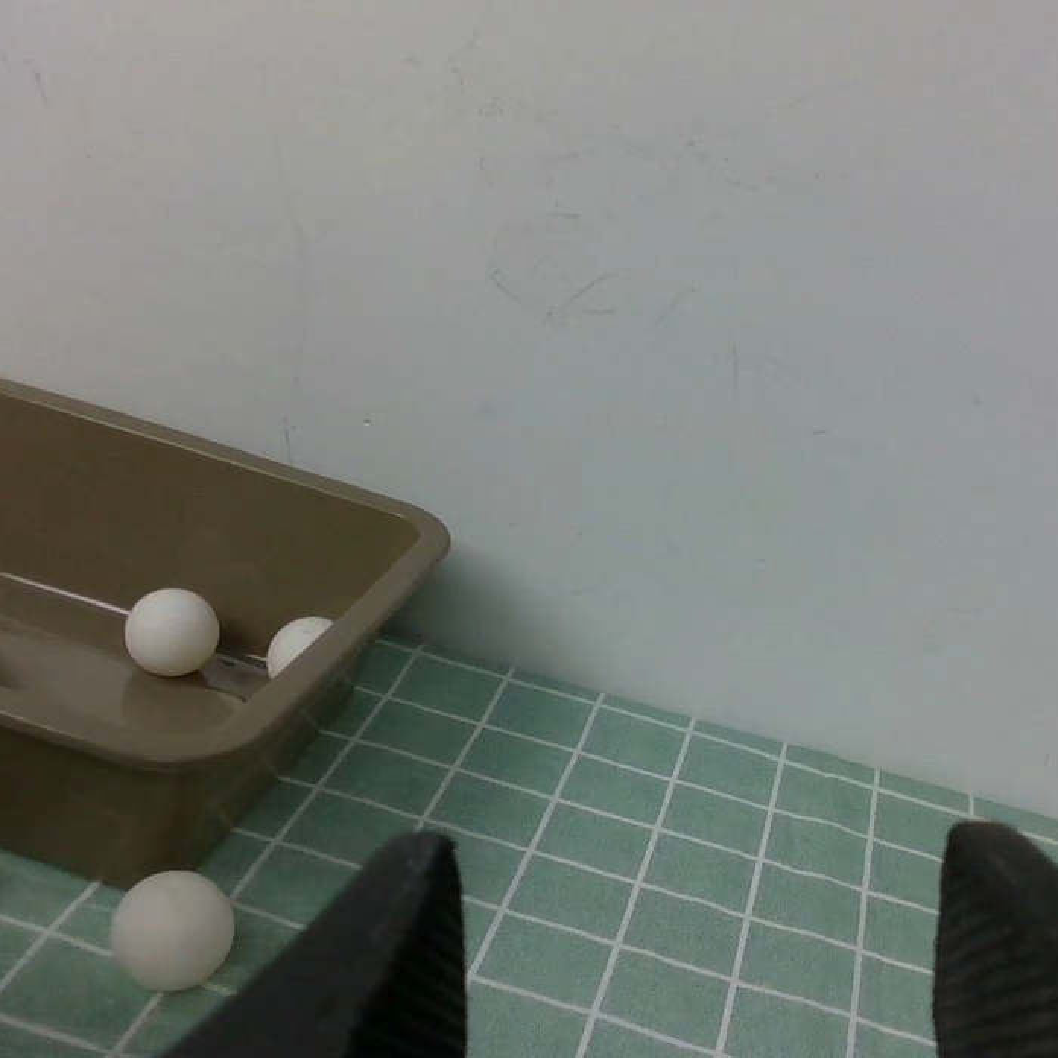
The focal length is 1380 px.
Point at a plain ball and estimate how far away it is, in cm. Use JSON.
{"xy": [175, 909], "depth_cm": 46.8}
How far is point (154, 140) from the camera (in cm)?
62.6
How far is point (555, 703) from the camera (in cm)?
69.1
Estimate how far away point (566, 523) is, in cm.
67.1
